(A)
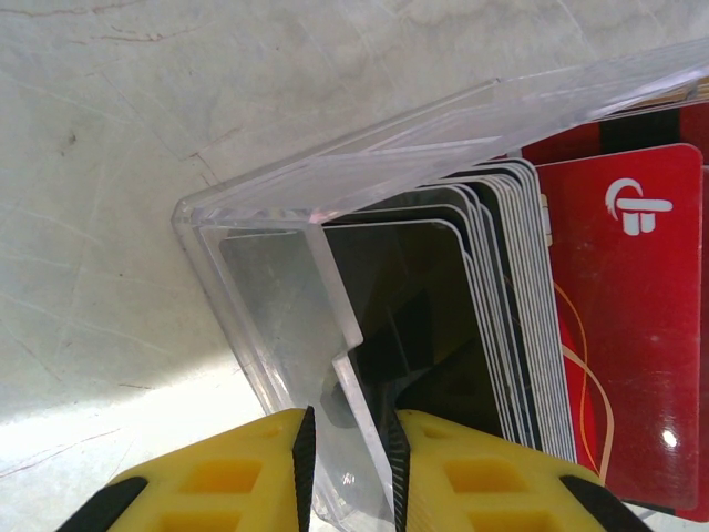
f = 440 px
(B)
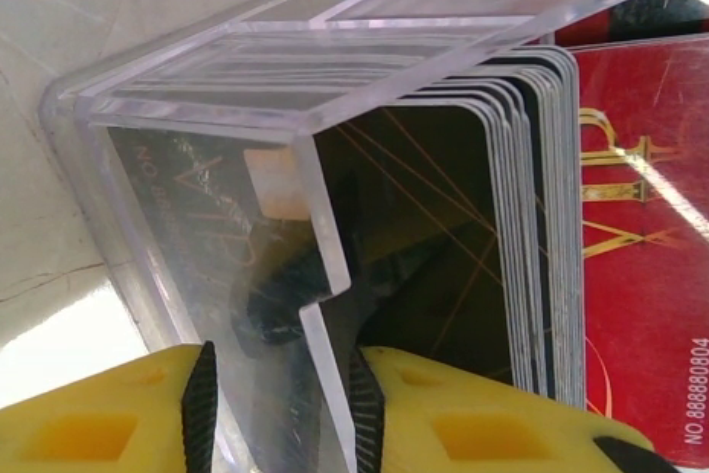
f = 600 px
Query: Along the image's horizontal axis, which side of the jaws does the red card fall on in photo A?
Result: right
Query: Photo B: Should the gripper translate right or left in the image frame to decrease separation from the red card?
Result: right
